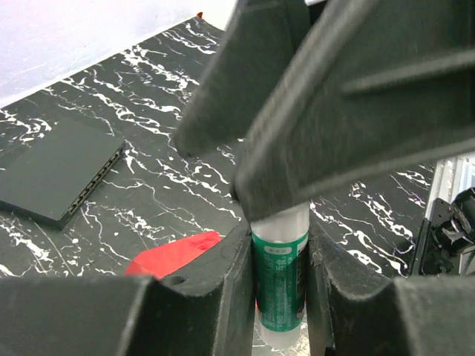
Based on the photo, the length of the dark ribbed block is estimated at 16.2cm.
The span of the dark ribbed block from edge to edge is 10.9cm.
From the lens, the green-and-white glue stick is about 11.3cm away.
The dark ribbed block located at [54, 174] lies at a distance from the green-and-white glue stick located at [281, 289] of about 45.8cm.
